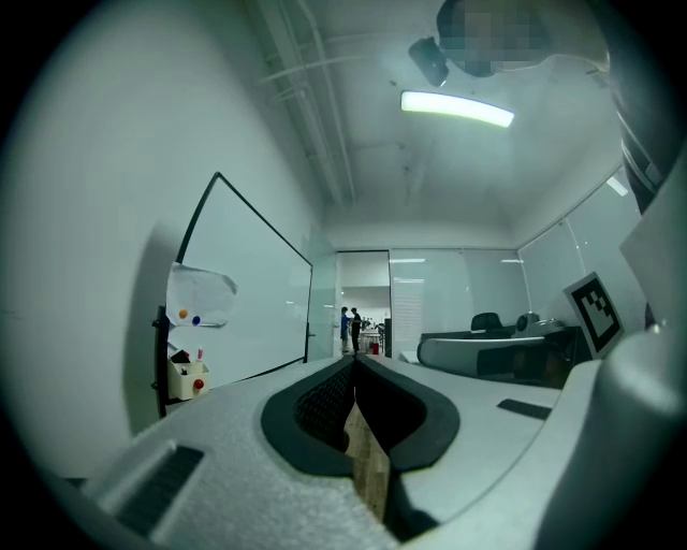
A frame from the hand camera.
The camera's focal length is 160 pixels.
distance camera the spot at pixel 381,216 2.95 m, roughly.
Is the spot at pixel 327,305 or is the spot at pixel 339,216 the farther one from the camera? The spot at pixel 339,216 sits farther back.
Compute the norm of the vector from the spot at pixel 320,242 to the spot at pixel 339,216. roughly 1.03 m
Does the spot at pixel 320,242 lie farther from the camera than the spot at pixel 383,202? Nope
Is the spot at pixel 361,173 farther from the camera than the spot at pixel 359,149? Yep
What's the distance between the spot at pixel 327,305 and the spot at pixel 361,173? approx 2.43 m
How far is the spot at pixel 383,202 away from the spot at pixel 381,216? Estimated: 0.36 m.
